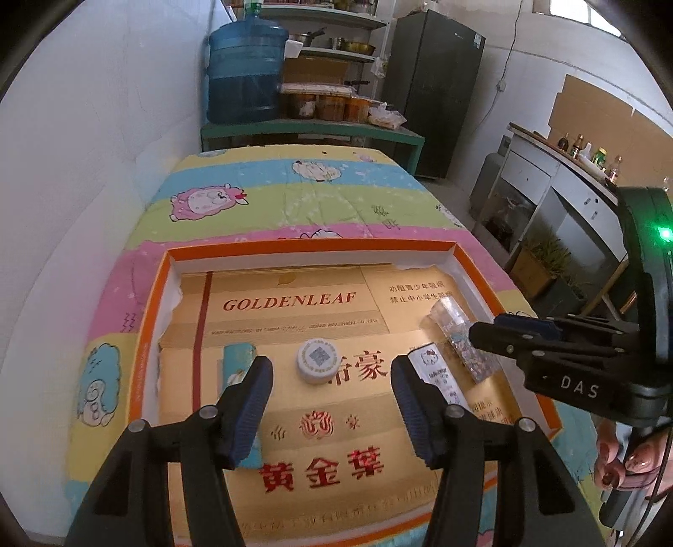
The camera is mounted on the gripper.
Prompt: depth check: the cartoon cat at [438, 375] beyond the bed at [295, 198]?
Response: no

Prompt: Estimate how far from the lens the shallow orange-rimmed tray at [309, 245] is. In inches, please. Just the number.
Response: 9.1

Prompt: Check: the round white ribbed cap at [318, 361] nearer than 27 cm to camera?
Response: yes

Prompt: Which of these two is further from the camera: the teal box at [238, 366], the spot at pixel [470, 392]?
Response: spot at pixel [470, 392]

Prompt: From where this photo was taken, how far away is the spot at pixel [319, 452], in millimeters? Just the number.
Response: 138

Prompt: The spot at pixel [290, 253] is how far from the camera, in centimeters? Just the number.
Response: 23.2

